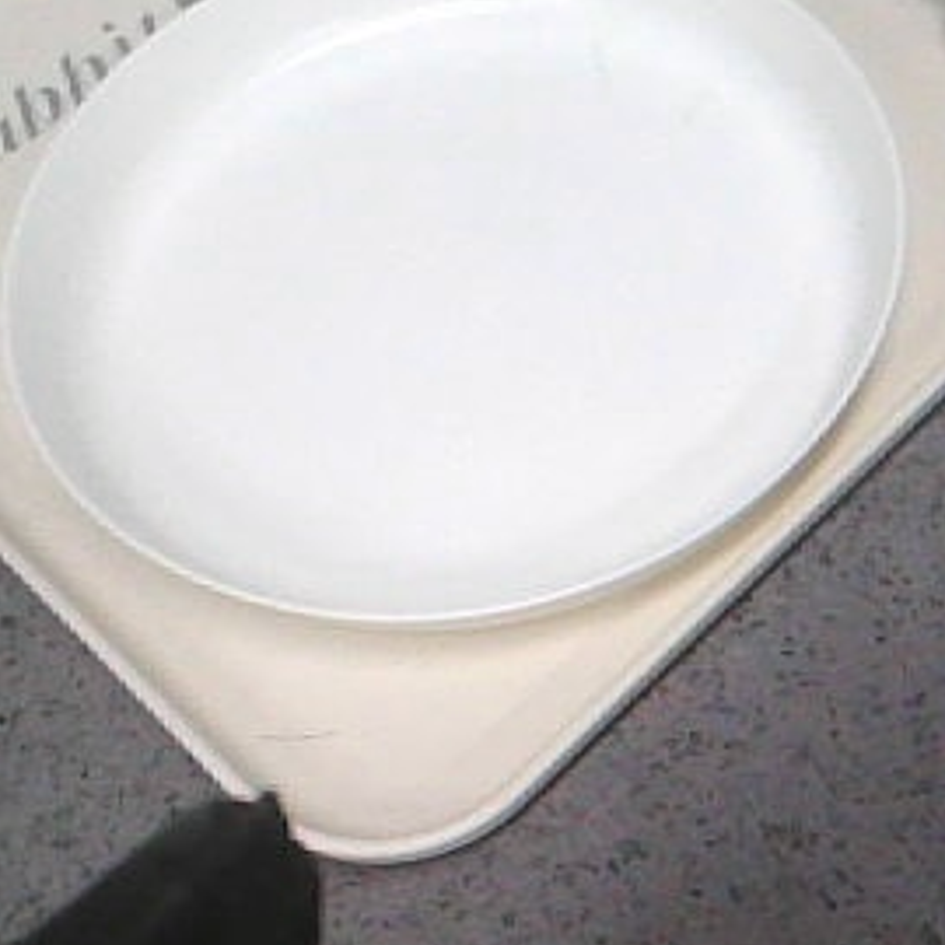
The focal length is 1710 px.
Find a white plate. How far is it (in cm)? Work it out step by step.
Pixel: (470, 257)
Edges: (8, 269), (897, 269)
Size in the image = 897 − 8 = 889 px
Physical size ≈ 18.2 cm
Distance = focal length × physical size / size in the image = 1710 × 18.2 / 889 = 35.0 cm
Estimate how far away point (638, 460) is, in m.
0.337
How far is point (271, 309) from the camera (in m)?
0.363
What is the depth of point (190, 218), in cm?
37.7
